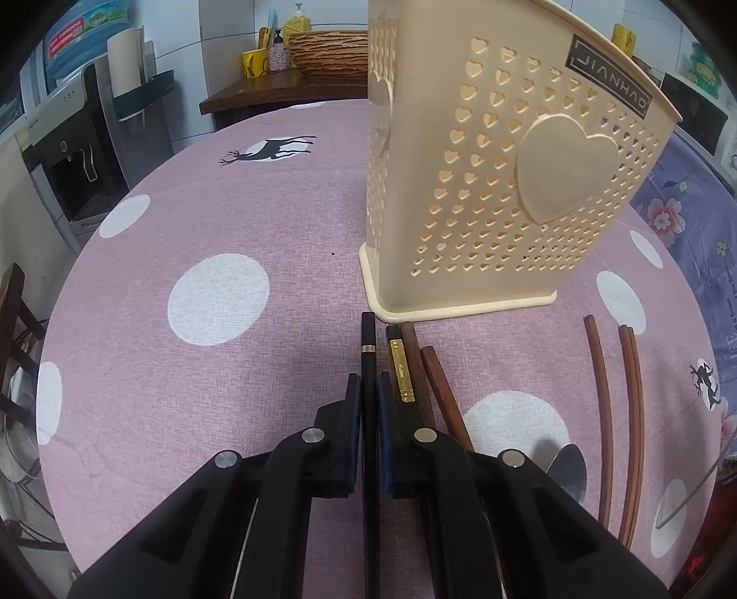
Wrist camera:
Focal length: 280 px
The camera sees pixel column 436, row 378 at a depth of 5.1 in.
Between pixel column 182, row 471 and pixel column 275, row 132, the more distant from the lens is pixel column 275, row 132.
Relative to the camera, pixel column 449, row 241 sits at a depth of 4.3 in.
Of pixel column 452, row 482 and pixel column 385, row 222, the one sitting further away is pixel column 385, row 222.
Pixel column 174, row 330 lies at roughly 5.5 in from the camera.
